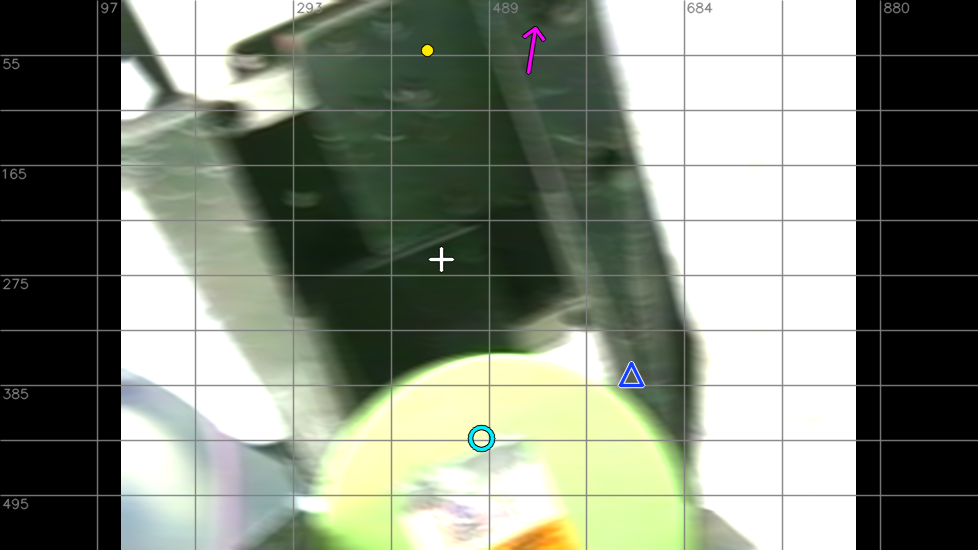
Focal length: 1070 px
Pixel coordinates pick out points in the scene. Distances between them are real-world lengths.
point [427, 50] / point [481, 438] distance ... 4.2 in.
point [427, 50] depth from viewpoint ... 8.6 in.
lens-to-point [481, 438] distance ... 5.3 in.
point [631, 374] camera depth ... 7.9 in.
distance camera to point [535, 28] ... 8.1 in.
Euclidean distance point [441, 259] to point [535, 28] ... 2.3 in.
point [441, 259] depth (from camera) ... 9.4 in.
